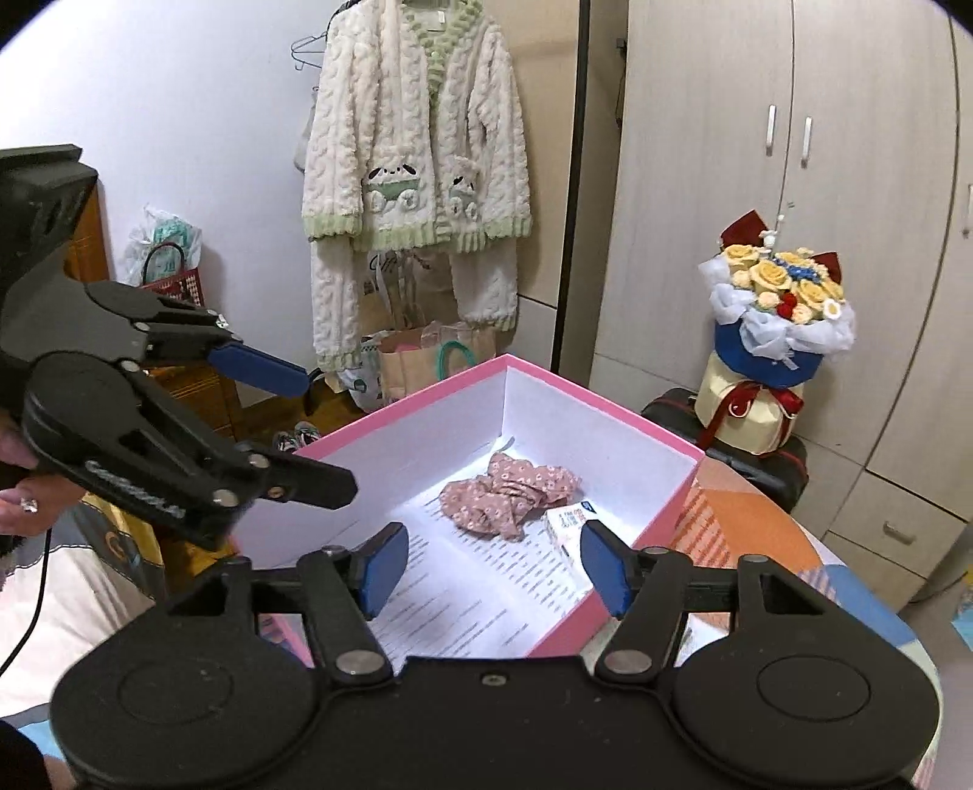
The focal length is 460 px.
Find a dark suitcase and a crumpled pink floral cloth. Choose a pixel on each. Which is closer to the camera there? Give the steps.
Dark suitcase: at (785, 468), depth ≈ 70.1 cm
Crumpled pink floral cloth: at (508, 496), depth ≈ 36.2 cm
Compare the depths: 36.2 < 70.1
Closer to the camera: crumpled pink floral cloth
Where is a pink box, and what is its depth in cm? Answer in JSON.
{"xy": [602, 401], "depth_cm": 36.2}
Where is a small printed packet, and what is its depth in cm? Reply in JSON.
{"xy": [569, 523], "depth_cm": 36.6}
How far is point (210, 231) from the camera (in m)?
1.12
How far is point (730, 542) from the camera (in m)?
0.39
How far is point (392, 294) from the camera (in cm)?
154.4
